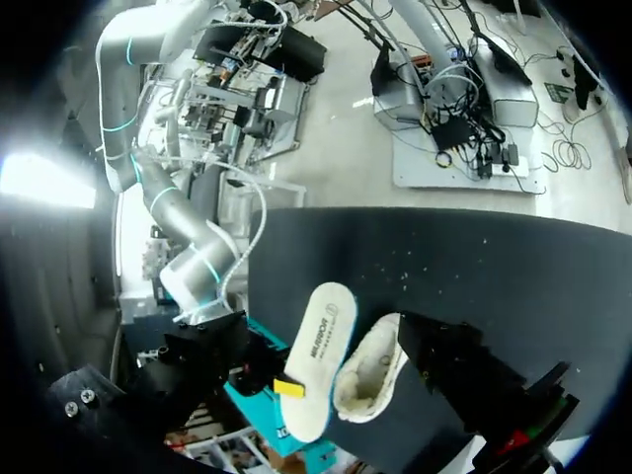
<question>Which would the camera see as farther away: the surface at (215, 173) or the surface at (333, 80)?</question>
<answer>the surface at (333, 80)</answer>
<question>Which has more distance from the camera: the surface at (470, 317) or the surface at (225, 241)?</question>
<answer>The more distant is the surface at (225, 241).</answer>
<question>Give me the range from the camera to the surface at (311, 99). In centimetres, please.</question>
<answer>About 161.6 cm from the camera.</answer>
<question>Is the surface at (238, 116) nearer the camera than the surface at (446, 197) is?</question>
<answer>nope</answer>
